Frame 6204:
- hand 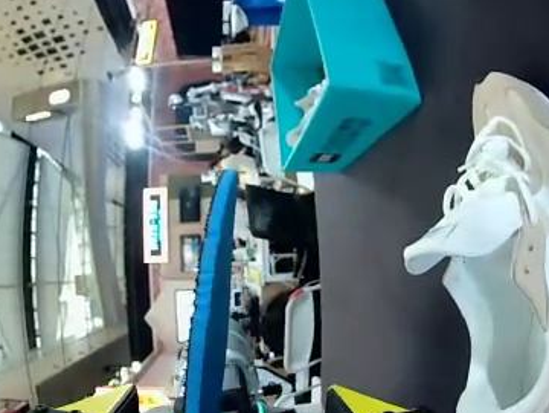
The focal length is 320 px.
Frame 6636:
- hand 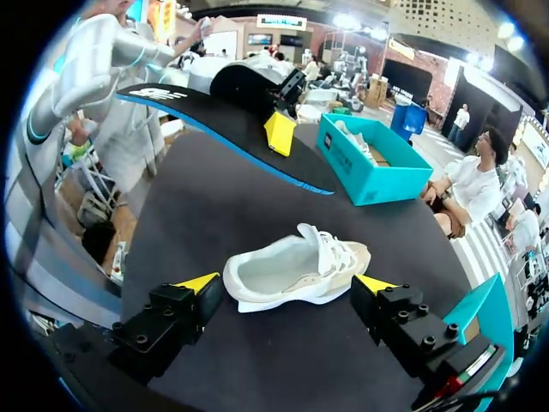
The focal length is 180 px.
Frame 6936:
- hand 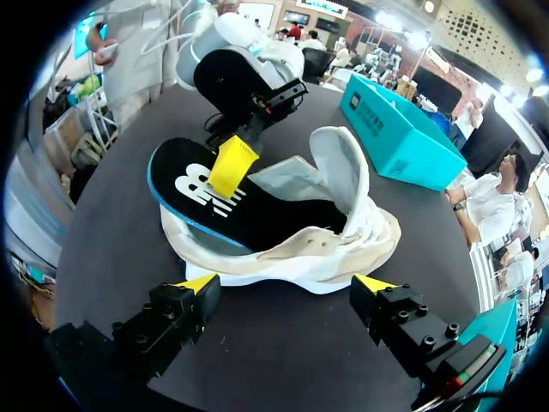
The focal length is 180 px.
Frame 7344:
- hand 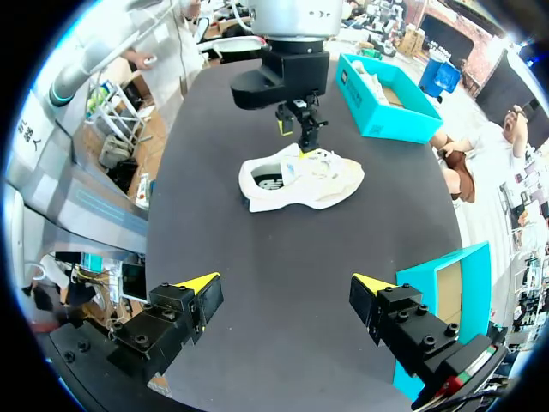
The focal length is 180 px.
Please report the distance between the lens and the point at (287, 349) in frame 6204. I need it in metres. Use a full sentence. From the lens, the point at (287, 349) in frame 6204 is about 1.37 m away.
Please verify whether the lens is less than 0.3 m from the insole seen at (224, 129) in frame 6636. Yes.
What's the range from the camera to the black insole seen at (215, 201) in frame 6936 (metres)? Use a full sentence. From the lens, the black insole seen at (215, 201) in frame 6936 is about 0.12 m away.
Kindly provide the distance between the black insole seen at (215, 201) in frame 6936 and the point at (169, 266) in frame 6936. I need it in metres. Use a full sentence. Measured point to point, the black insole seen at (215, 201) in frame 6936 and the point at (169, 266) in frame 6936 are 0.14 m apart.
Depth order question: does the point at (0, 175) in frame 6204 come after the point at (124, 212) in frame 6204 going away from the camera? No.
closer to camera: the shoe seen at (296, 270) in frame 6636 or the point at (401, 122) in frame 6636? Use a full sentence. Out of the shoe seen at (296, 270) in frame 6636 and the point at (401, 122) in frame 6636, closest to the camera is the shoe seen at (296, 270) in frame 6636.
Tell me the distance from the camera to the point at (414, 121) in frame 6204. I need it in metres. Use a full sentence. As far as I can tell, the point at (414, 121) in frame 6204 is 0.43 m from the camera.
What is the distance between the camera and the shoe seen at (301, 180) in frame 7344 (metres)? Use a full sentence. The distance between the lens and the shoe seen at (301, 180) in frame 7344 is 0.33 m.
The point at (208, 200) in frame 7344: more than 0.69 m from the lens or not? No.
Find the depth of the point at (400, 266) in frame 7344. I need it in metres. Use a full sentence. The camera sees the point at (400, 266) in frame 7344 at a depth of 0.38 m.
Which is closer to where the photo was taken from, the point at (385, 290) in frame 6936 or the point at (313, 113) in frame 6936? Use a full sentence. Of the point at (385, 290) in frame 6936 and the point at (313, 113) in frame 6936, the shallower in depth is the point at (385, 290) in frame 6936.
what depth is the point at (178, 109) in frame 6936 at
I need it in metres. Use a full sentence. In camera coordinates, the point at (178, 109) in frame 6936 has a depth of 0.37 m.
